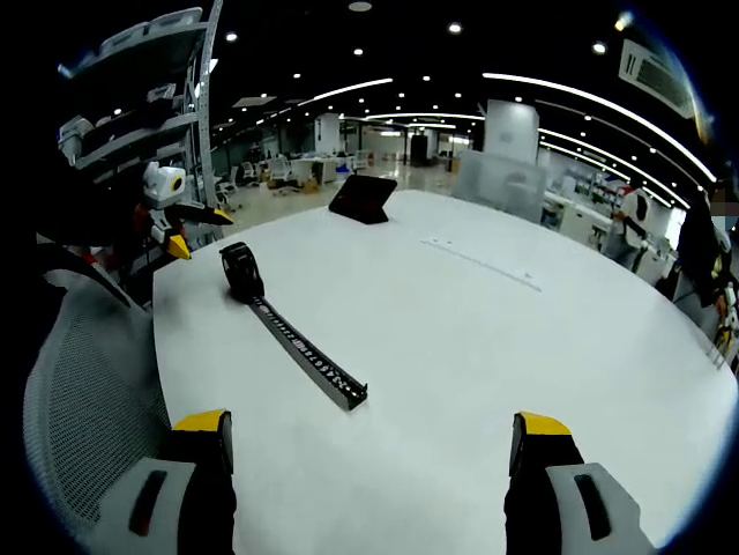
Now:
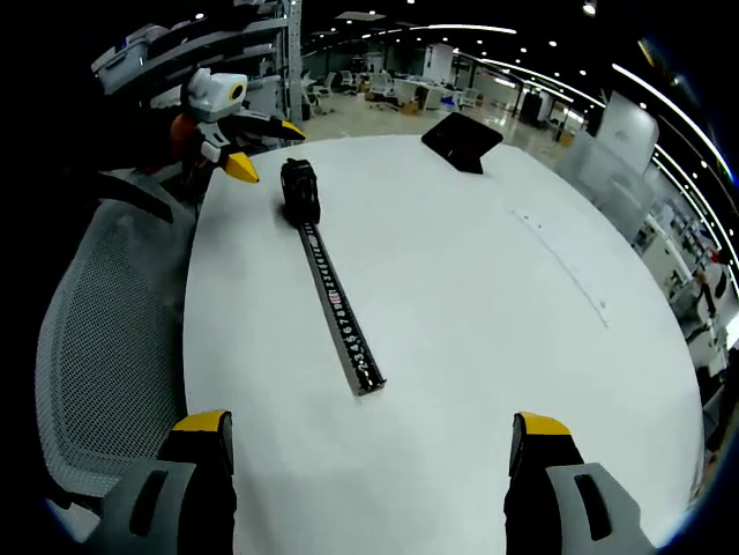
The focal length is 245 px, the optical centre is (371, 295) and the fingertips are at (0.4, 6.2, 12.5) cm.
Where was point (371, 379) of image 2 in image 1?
[354, 391]
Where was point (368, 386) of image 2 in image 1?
[355, 398]
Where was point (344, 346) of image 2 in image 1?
[321, 375]
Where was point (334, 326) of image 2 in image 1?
[306, 364]
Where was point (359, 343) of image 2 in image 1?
[333, 369]
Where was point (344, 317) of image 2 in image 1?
[312, 355]
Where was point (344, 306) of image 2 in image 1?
[309, 348]
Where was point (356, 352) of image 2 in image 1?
[332, 376]
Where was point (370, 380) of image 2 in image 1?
[353, 393]
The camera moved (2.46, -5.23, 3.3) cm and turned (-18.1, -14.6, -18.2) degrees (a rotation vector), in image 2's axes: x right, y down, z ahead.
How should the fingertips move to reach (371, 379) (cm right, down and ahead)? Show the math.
In image 1: (354, 391)
Lens distortion: small
Without the rotation = (354, 391) rotated by (18.1, 14.6, 18.2) degrees = (400, 310)
Shift in y = 310 − 379 = -69 px
Pixels from centre = 310 − 295 = 15 px
Depth = (focal length × move down − pixels from centre × move ahead) / shift = (245 × (-5.23) − 15 × 3.3) / (-69) = (-1281.35 − 49.5) / (-69) = -1330.85 / (-69) = 19.3 cm
Right of the camera ≈ 0.0 cm
Down from the camera ≈ 6.9 cm
Offset = (right, down, depth) − fingertips = (0.0, 6.9, 19.3) − (0.4, 6.2, 12.5) = (-0.4, 0.7, 6.8) cm
Between the fingers? no
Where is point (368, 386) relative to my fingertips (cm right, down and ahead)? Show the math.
In image 1: (355, 398)
Lens distortion: small
Without the rotation = (355, 398) rotated by (18.1, 14.6, 18.2) degrees = (399, 316)
Shift in y = 316 − 386 = -70 px
Pixels from centre = 316 − 295 = 21 px
Depth = (focal length × move down − pixels from centre × move ahead) / shift = (245 × (-5.23) − 21 × 3.3) / (-70) = (-1281.35 − 69.3) / (-70) = -1350.65 / (-70) = 19.3 cm
Right of the camera ≈ -0.2 cm
Down from the camera ≈ 7.6 cm
Offset = (right, down, depth) − fingertips = (-0.2, 7.6, 19.3) − (0.4, 6.2, 12.5) = (-0.6, 1.4, 6.8) cm
Between the fingers? no
